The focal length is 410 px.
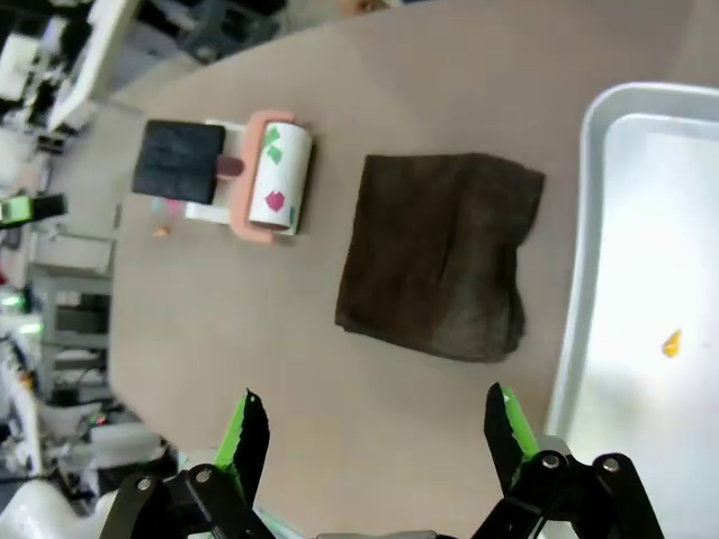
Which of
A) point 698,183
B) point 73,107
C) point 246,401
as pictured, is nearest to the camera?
point 246,401

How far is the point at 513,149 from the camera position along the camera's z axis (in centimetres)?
31.5

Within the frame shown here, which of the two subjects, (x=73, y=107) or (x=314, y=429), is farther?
(x=73, y=107)

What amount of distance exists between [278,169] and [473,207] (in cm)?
19.3

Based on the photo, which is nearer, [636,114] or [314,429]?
[636,114]

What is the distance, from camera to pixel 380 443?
1.165 ft

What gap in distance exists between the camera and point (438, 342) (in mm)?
325

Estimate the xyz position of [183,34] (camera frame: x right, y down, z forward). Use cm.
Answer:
(-79.5, -107.1, 154.0)

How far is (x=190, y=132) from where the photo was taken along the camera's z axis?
1.254 ft

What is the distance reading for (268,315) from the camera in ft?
1.467

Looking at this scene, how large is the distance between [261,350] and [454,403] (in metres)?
0.228

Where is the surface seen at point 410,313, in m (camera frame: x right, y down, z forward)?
(0.042, 0.037, 0.341)

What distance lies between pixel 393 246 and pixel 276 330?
16.8cm

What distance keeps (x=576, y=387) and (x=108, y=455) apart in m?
2.216

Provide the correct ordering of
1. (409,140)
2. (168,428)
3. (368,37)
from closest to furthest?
(409,140) → (368,37) → (168,428)

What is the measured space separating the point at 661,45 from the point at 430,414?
1.242ft

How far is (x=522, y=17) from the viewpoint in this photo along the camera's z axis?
31.5 centimetres

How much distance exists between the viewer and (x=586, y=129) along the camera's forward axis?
0.838 ft

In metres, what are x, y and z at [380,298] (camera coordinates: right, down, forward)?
(0.019, 0.026, 0.359)

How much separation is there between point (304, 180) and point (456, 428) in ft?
0.926

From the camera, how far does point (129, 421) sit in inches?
73.43

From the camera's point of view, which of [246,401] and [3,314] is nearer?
[246,401]

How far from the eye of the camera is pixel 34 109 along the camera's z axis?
286.6 cm
